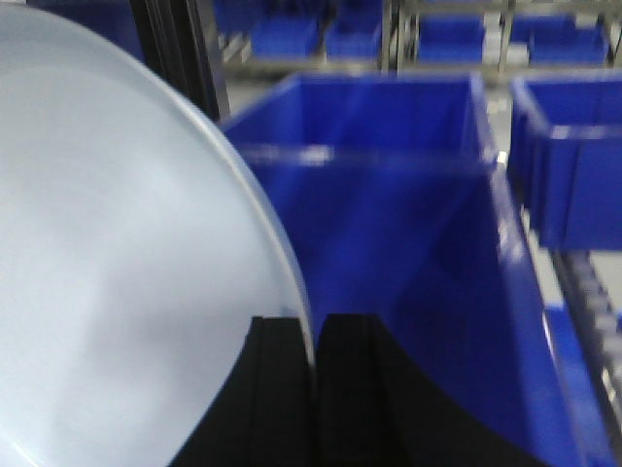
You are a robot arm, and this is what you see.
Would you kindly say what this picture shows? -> A smooth, pale, rounded object is seen up close beside dark gripper fingers, with blurry blue bins behind it.
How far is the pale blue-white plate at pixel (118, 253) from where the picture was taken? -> 15.0 cm
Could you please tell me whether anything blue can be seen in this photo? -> Yes, there is blue in the photo.
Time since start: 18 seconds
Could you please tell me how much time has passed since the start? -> 18 seconds.
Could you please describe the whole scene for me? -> A large, pale blue-white object with a curved edge fills the left side, next to the dark fingers of a gripper at the bottom. Behind it are several deep blue, box-like bins, all out of focus. A grey strip with a row of repeated marks runs along the right side.
